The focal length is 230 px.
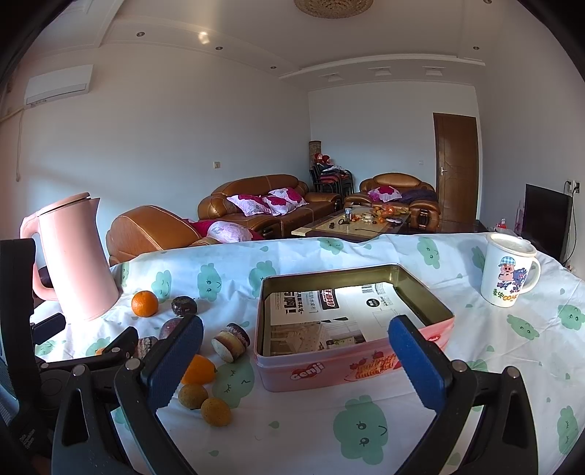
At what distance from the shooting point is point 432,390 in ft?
0.190

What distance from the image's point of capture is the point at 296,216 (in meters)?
2.649

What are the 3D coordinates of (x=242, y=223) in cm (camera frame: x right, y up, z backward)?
(-50.4, 26.3, -208.4)

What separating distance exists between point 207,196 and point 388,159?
3324mm

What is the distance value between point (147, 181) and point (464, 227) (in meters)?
4.779

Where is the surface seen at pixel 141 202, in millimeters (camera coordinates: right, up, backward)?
(-1635, 524, -1936)

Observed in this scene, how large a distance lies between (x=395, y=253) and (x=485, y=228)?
13.195 ft

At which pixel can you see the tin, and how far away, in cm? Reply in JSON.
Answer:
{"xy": [350, 369], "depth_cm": 17.6}

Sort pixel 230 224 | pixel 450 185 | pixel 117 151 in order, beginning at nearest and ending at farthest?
pixel 230 224 < pixel 117 151 < pixel 450 185

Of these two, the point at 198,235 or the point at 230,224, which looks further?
the point at 230,224

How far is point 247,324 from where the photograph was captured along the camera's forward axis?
0.910ft

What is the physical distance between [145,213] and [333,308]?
131.6cm

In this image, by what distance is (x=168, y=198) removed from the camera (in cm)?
221.2

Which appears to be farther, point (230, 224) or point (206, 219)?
point (206, 219)

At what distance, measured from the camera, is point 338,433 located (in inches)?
5.18

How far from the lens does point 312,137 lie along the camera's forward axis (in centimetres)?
443.6

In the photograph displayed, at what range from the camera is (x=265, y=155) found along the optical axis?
344.2 cm

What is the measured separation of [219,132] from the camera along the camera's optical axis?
2611 mm
